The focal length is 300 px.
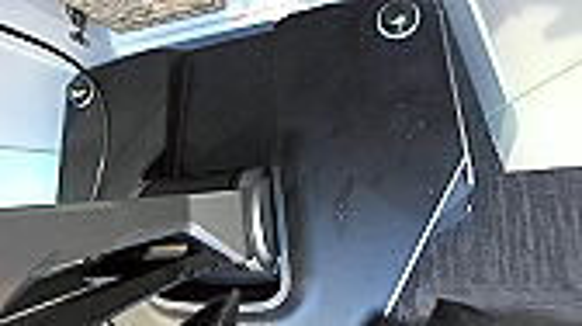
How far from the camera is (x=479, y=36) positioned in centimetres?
47.6

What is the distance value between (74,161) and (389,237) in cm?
54.1

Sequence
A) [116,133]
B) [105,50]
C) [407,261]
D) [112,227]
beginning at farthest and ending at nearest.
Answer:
[105,50], [116,133], [407,261], [112,227]

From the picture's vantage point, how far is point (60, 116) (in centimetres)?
64.2

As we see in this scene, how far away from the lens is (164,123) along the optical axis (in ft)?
1.629

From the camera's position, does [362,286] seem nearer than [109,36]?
Yes

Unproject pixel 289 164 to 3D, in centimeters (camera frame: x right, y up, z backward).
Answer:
(0.9, 0.2, -42.2)

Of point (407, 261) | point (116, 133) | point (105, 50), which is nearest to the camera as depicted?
point (407, 261)

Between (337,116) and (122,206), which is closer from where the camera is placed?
(122,206)

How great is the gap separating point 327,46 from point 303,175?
0.624 ft

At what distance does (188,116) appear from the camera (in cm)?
52.4

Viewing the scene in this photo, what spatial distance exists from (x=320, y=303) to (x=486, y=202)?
17.22 inches

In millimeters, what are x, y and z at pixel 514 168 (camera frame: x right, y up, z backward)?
(391, -4, -506)

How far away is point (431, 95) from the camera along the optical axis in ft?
1.256

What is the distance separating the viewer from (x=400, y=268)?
360 mm

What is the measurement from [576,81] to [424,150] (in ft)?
0.540

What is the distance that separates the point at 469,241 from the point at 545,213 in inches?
5.68

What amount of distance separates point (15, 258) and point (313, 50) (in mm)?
409

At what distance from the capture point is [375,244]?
372mm

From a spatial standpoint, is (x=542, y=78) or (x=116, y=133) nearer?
(x=542, y=78)

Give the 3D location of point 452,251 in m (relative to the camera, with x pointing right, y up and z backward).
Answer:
(0.346, -0.175, -0.615)

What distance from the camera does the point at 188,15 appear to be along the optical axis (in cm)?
70.6

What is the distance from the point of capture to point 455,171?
0.360m
